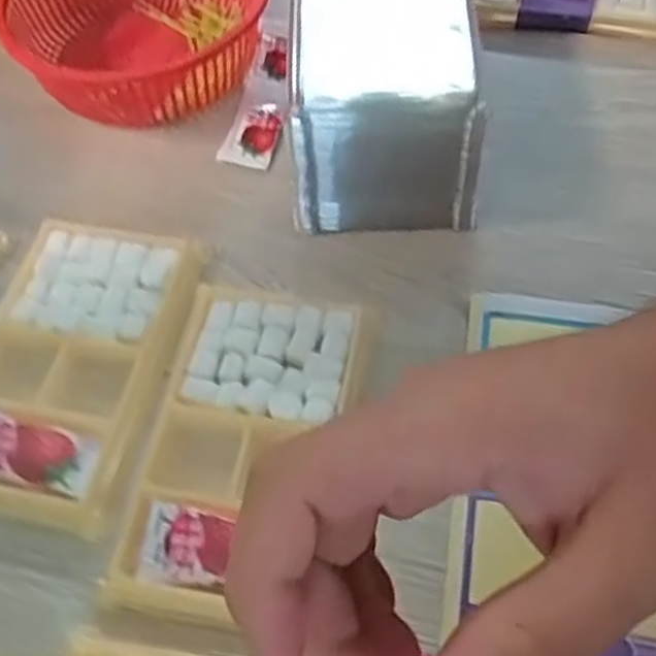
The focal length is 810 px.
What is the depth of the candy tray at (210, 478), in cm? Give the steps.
Edges: (292, 295), (188, 619)
True size ≈ 12.8 cm
Size in pixels = √((292 − 188)² + (619 − 295)²) = 340 px
Distance from the camera = focal length × true size / size in pixels = 810 × 12.8 / 340 = 30.5 cm
